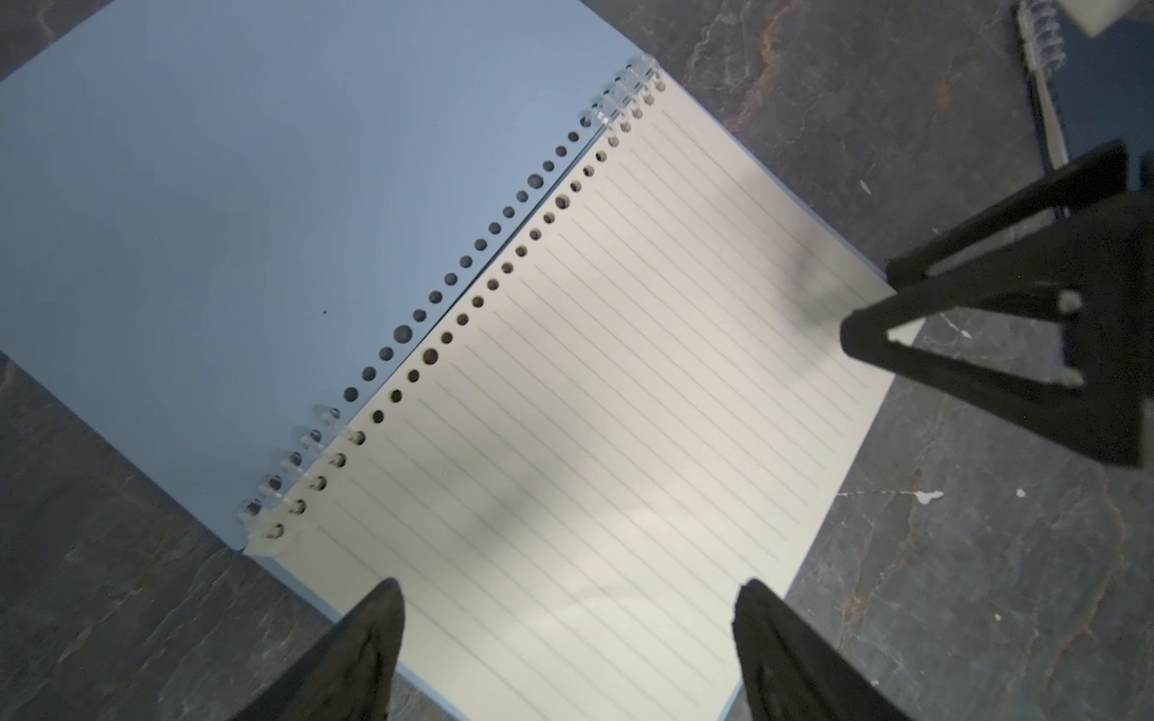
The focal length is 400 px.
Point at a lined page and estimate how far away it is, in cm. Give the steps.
Pixel: (615, 434)
Edges: (431, 686), (829, 233)
Size in the image = √((829 - 431)² + (686 - 233)²) = 603 px
True size ≈ 25.8 cm
Distance from the camera = focal length · true size / size in the image = 400 · 25.8 / 603 = 17.1 cm
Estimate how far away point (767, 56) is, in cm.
22.1
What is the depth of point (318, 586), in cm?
14.5
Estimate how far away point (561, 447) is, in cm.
16.7
